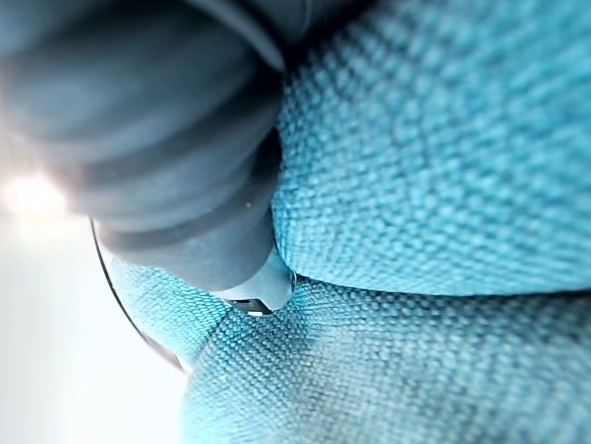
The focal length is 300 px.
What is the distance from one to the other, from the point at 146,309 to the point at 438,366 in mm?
103

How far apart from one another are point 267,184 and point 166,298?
74mm

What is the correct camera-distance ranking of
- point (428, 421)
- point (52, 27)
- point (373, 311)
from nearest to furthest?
point (52, 27) → point (428, 421) → point (373, 311)

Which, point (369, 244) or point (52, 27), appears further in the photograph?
point (369, 244)

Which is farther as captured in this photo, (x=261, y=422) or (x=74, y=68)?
(x=261, y=422)

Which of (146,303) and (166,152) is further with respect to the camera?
(146,303)

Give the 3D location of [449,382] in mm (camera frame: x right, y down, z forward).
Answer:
(31, 32, 59)

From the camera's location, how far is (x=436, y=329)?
0.218 feet

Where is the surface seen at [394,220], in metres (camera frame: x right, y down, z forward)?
(0.018, 0.000, 0.055)

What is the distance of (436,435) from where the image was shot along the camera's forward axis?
59mm

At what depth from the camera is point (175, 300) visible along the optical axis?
11.7 centimetres

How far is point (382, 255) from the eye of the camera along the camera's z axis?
0.065 meters

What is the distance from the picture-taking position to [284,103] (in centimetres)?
6.3

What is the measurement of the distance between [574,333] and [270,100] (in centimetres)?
5.8

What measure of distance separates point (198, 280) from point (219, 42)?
0.186 ft

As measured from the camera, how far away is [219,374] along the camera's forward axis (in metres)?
0.101

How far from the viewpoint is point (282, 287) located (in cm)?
9.1

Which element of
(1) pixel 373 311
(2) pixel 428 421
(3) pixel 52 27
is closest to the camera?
(3) pixel 52 27

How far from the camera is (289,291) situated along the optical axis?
0.094 metres

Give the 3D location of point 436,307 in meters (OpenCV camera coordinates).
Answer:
(0.033, 0.020, 0.070)

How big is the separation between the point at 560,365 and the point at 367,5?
6.0 centimetres

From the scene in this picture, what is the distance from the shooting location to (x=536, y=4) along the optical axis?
0.162 feet
